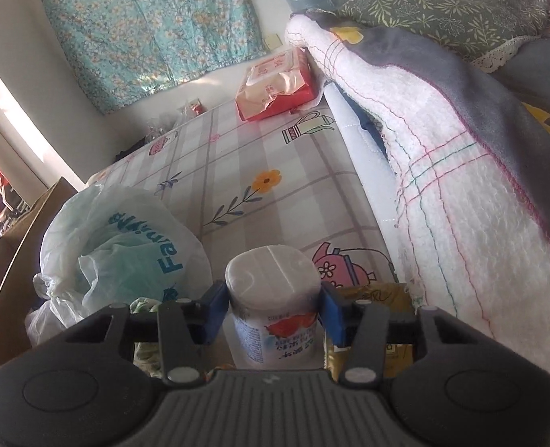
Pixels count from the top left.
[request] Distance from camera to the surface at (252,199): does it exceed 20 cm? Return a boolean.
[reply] True
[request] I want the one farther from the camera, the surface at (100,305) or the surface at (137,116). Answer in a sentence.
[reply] The surface at (137,116) sits farther back.
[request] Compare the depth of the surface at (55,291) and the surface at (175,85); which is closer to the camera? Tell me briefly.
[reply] the surface at (55,291)
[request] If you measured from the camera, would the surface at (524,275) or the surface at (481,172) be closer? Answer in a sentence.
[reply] The surface at (524,275) sits closer.
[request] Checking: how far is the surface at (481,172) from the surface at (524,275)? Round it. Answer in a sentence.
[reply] That's roughly 6 cm.
